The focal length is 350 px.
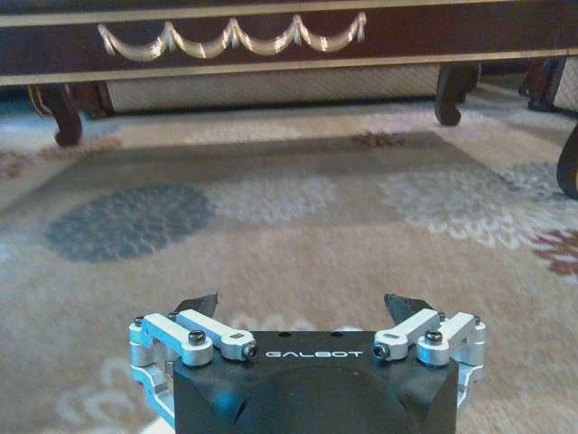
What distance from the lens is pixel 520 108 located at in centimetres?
164.9

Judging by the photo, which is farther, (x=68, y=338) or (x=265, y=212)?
(x=265, y=212)

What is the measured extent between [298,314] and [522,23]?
63.8 cm

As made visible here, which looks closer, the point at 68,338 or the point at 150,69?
the point at 68,338

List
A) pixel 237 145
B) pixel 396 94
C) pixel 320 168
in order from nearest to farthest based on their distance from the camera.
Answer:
1. pixel 320 168
2. pixel 237 145
3. pixel 396 94

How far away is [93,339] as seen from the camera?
1.638 ft

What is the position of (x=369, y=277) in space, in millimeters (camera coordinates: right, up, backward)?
(144, -97, -596)

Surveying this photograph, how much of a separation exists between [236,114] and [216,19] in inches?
47.62

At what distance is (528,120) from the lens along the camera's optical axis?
1.440 metres

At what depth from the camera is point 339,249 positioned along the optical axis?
67.5cm

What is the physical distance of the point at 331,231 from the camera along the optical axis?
73.2 cm

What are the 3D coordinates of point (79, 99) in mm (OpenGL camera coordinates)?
(-1010, 589, -1724)

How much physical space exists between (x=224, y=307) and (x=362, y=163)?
701 mm

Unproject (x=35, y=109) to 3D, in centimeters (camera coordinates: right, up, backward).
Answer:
(-149.1, 65.8, -210.0)

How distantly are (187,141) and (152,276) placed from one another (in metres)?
0.867

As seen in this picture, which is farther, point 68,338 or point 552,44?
point 552,44

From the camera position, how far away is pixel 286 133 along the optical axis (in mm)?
1426

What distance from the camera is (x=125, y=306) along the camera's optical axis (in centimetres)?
55.8

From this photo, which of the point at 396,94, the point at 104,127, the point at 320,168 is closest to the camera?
the point at 320,168

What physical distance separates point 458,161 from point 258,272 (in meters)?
0.766

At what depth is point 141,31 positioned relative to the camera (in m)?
0.604

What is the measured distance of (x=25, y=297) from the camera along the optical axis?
1.931ft

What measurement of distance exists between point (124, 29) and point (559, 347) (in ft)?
2.665
